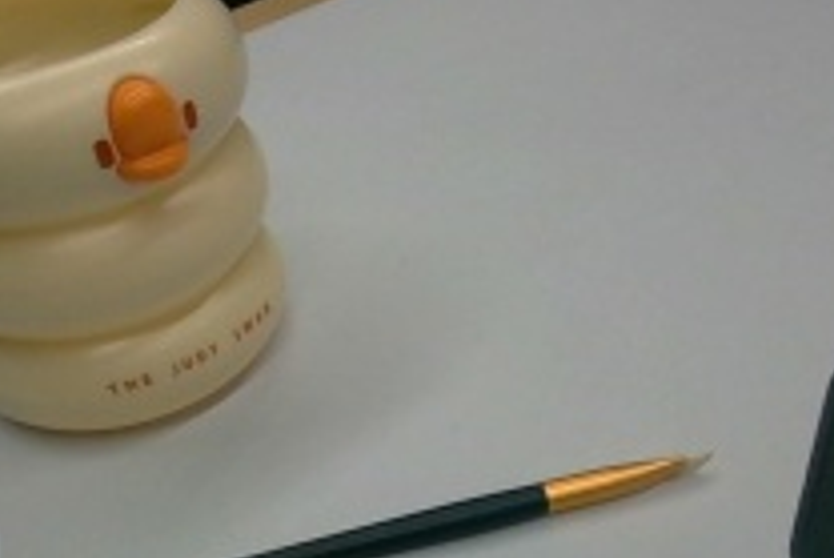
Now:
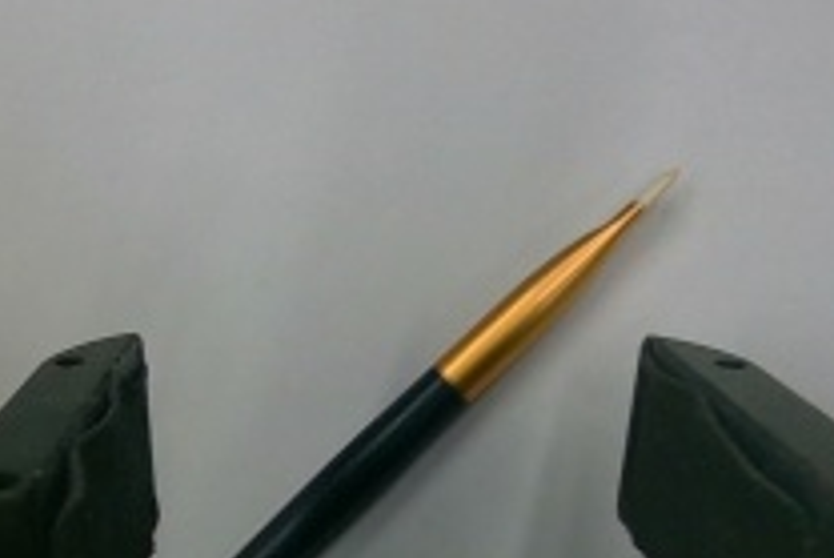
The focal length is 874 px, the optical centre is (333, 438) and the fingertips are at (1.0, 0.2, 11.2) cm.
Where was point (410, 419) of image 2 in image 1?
[508, 506]
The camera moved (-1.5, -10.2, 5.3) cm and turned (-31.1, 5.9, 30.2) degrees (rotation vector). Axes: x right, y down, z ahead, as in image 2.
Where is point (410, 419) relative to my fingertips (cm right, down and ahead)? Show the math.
Match in image 1: (508, 506)
Lens distortion: small
Without the rotation = (508, 506) rotated by (31.1, -5.9, -30.2) degrees = (312, -65)
Parallax in y = -65 - 419 = -484 px
Pixels from centre = -65 - 438 = -503 px
Depth = (focal length · move down - pixels from centre · move ahead) / parallax = (874 · (-10.2) - (-503) · 5.3) / (-484) = (-8914.8 - (-2665.9)) / (-484) = -6248.9 / (-484) = 12.9 cm
Right of the camera = (x - centre x) · depth / focal length = (410 - 333) · 12.9 / 874 = 1.1 cm
Down from the camera = (y - centre y) · depth / focal length = (419 - 438) · 12.9 / 874 = -0.3 cm
From the fingertips = (right, down, depth) - fingertips = (1.1, -0.3, 12.9) - (1.0, 0.2, 11.2) = (0.1, -0.5, 1.7) cm
Between the fingers? no
